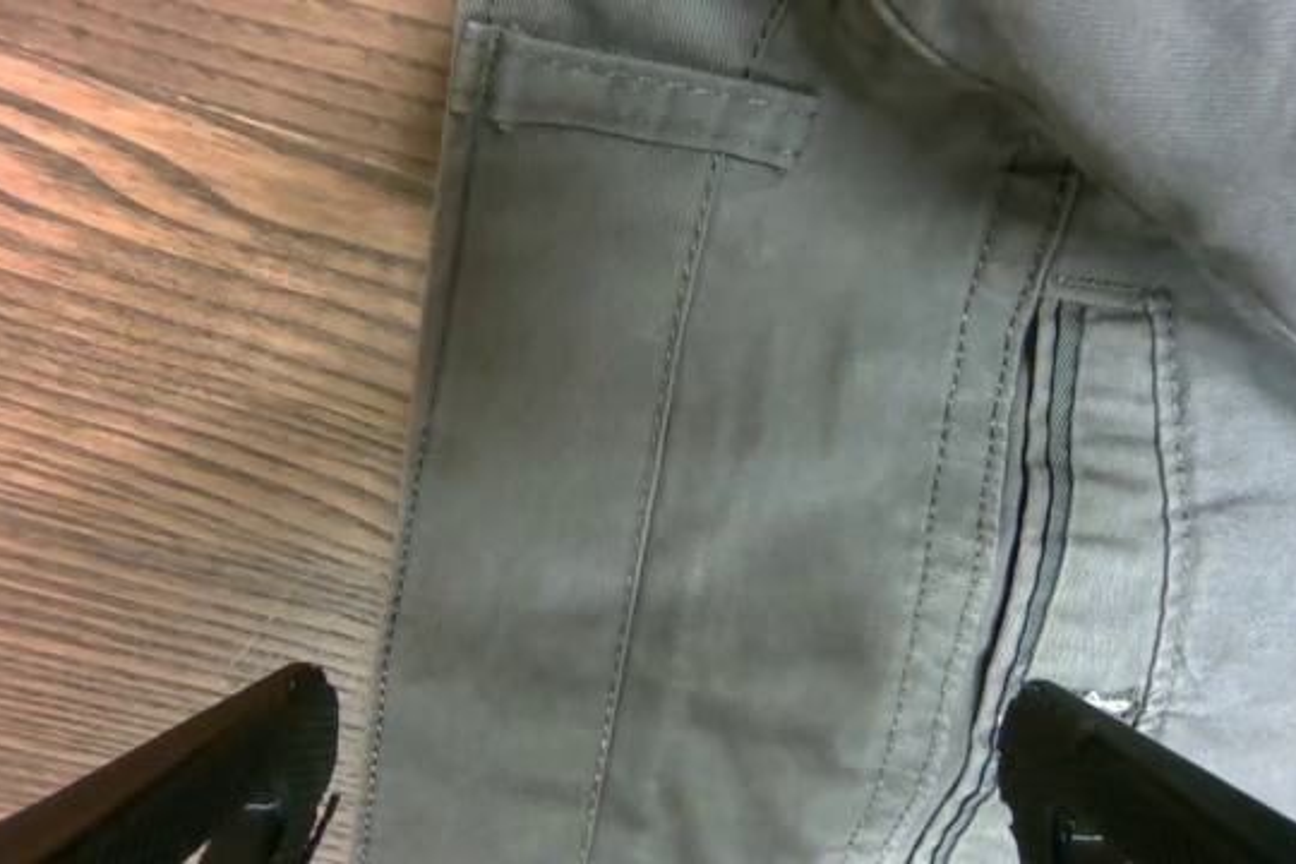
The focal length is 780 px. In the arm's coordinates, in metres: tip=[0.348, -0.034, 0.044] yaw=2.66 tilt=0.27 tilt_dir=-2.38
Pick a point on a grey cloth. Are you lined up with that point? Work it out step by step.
Grey cloth: at (930, 409)
Spot straight below the gripper: (645, 559)
Error right in the image: about 0.052 m
Error up in the image: about 0.028 m
Image right, in the arm's axes = (cos(yaw), sin(yaw)) = (cos(2.66), sin(2.66)) = (-0.886, 0.463)
Image up, in the arm's axes = (-sin(yaw), cos(yaw)) = (-0.463, -0.886)
Move = error right * image right + error up * image up = 0.052 * (-0.886, 0.463) + 0.028 * (-0.463, -0.886) = (-0.059, -0.001) m
Goal = tip + move = (0.348, -0.034) + (-0.059, -0.001) = (0.289, -0.035) m
Length of the move = sqrt((-0.059)^2 + (-0.001)^2) = 0.059 m
Lined up (within 0.02 m)? 0.059 >= 0.02, so no
